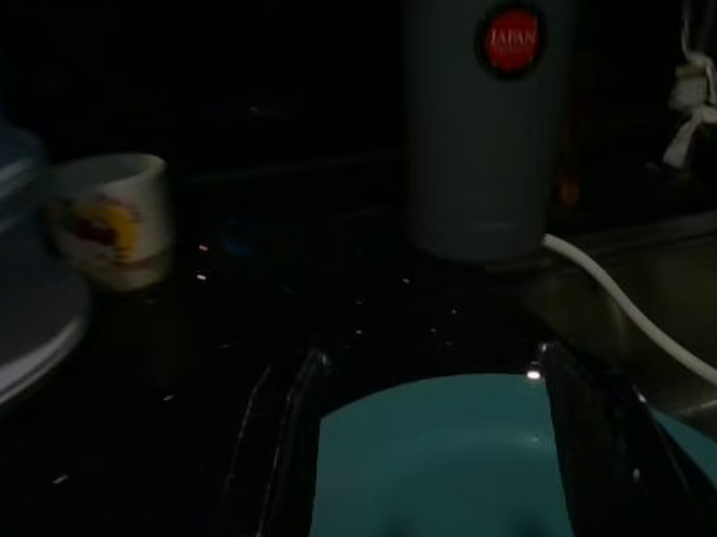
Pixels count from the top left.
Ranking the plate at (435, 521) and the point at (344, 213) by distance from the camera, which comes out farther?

point at (344, 213)

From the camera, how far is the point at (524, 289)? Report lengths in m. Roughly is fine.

0.49

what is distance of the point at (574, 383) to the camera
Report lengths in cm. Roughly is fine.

9

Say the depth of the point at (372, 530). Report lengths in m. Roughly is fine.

0.24

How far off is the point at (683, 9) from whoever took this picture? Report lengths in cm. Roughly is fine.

54

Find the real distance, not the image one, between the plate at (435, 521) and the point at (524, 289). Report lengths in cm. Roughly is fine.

28

